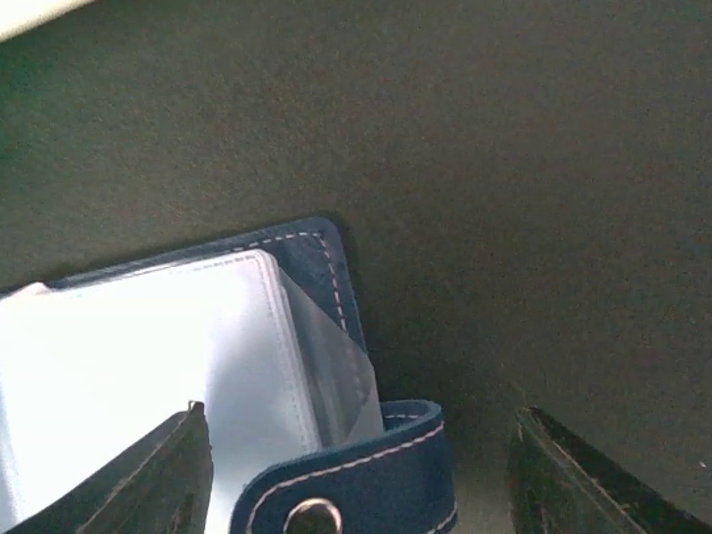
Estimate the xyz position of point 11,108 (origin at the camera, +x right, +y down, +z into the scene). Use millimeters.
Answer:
(-78, -36, 112)

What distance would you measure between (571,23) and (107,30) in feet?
0.332

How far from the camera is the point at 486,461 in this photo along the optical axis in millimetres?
111

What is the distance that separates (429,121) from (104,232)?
7.5cm

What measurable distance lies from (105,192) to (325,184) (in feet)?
0.161

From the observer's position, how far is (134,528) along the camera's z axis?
0.215ft

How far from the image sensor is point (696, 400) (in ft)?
0.361

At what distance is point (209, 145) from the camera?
11.1 cm

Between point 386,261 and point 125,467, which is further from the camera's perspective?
point 386,261

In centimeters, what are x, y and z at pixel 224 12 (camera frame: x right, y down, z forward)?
(-2.9, -5.6, 11.0)

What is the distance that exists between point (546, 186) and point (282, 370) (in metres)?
0.069

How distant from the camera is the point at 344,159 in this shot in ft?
0.363

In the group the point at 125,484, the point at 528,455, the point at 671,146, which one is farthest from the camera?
the point at 671,146

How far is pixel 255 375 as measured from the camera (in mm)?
111

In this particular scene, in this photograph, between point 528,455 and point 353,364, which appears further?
point 353,364

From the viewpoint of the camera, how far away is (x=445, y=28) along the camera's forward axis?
10.9cm

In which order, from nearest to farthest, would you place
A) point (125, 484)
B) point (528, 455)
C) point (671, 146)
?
point (125, 484) → point (528, 455) → point (671, 146)

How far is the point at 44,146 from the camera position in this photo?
0.368 feet

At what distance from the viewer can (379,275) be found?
0.111 m

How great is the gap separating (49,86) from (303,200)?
6.3 cm

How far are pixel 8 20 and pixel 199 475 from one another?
0.345ft

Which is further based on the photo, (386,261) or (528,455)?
(386,261)

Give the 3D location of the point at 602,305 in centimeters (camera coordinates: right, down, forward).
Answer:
(5.2, 0.8, 11.0)
